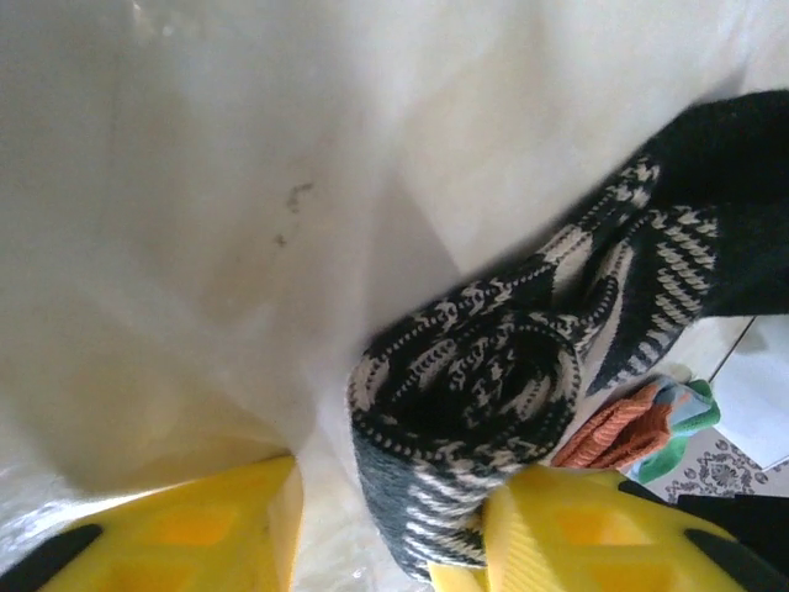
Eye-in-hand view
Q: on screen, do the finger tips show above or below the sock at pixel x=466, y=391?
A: Below.
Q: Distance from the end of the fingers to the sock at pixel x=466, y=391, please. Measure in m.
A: 0.028 m.
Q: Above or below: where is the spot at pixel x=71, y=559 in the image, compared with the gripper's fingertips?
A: Below.
